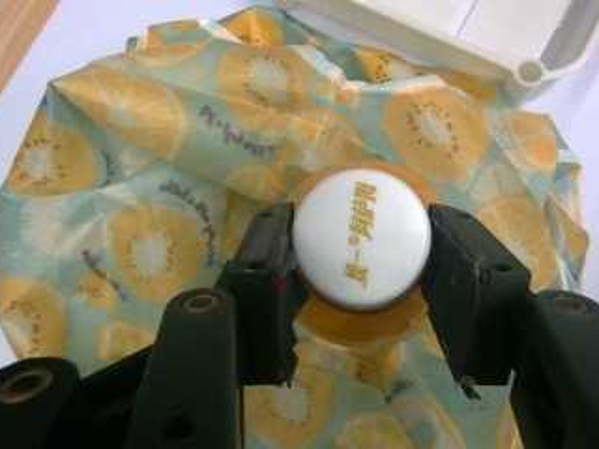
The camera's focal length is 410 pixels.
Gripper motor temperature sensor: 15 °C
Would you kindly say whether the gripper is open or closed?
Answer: Partly open, around a bottle
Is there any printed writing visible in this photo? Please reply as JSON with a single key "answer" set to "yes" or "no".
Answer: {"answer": "yes"}
State how much farther from the camera the fruit-print cloth @ <143, 188> is than the amber bottle @ <360, 246>.
Answer: Roughly 96 mm.
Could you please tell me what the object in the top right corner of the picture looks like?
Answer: It looks like part of a white plastic tray or rack.
Tell which is farther away: point <470, 240> or point <562, 201>.
Answer: Point <562, 201>.
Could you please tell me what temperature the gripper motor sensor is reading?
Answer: The gripper motor temperature sensor reads 15 °C.
How much more distant from the viewpoint is point <175, 103> than point <14, 416>?
Answer: Roughly 123 mm.
